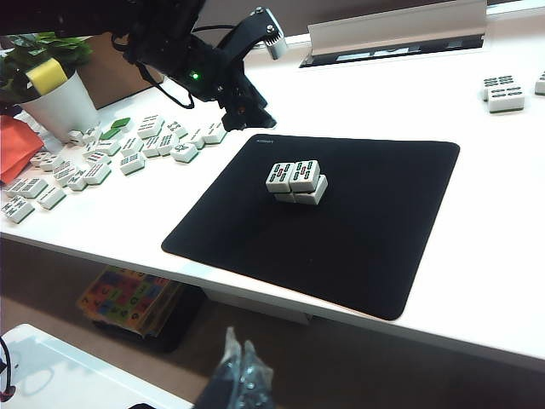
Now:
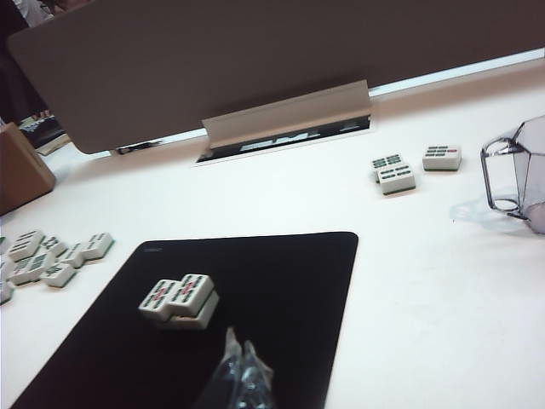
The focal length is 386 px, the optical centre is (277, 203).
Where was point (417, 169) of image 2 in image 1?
[527, 92]
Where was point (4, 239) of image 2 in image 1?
[129, 119]
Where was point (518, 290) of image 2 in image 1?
out of view
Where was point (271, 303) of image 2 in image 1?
[374, 192]
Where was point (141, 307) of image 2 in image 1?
[268, 181]
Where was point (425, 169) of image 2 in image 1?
[536, 92]
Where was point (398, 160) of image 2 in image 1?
[511, 81]
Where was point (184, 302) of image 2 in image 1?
[306, 179]
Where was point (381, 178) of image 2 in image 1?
[491, 96]
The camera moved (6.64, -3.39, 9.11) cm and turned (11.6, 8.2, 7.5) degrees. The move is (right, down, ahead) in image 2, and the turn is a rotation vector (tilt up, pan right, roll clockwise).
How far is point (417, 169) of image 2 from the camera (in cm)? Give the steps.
Match in image 1: (527, 92)
Lens distortion: small
With the camera's turn undone = (527, 92) rotated by (-11.6, -8.2, -7.5) degrees = (437, 153)
Shift in x = 437 − 417 = 20 px
Pixels from centre = 437 − 277 = 160 px
Depth = (focal length × move right − pixels from centre × move ahead) / shift = (386 × 6.64 − 160 × 9.11) / 20 = (2563.04 − 1457.6) / 20 = 1105.44 / 20 = 55.3 cm
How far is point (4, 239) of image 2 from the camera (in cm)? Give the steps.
Match in image 1: (129, 119)
Lens distortion: small
With the camera's turn undone = (129, 119) rotated by (-11.6, -8.2, -7.5) degrees = (60, 220)
Shift in x = 60 − 4 = 56 px
Pixels from centre = 60 − 277 = -217 px
Depth = (focal length × move right − pixels from centre × move ahead) / shift = (386 × 6.64 − (-217) × 9.11) / 56 = (2563.04 − (-1976.87)) / 56 = 4539.91 / 56 = 81.1 cm
